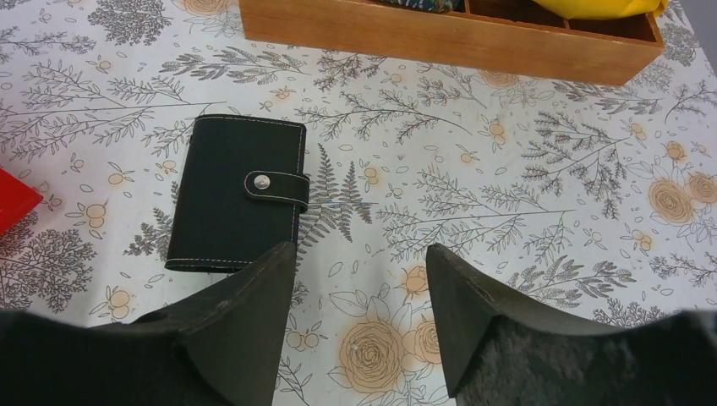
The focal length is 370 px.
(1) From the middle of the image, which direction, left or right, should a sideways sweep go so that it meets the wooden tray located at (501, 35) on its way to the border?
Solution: right
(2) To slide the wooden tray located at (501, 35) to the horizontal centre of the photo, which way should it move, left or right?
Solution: left
